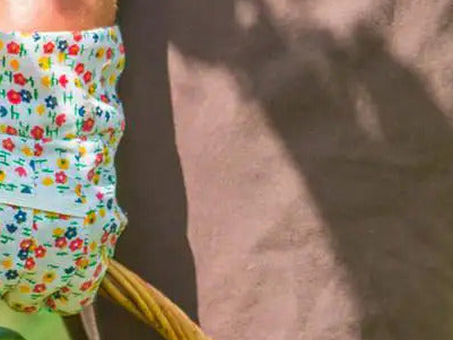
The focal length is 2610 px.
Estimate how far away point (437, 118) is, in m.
1.765
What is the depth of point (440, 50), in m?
1.760
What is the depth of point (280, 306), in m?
1.785
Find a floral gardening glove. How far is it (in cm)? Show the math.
Location: (28, 167)
Opposite edges: (17, 310), (42, 34)
Apparent size = √((42 − 17)² + (310 − 34)²) = 277 px
Physical size ≈ 17.8 cm
Depth = focal length × physical size ÷ apparent size = 2610 × 17.8 ÷ 277 = 167.7 cm
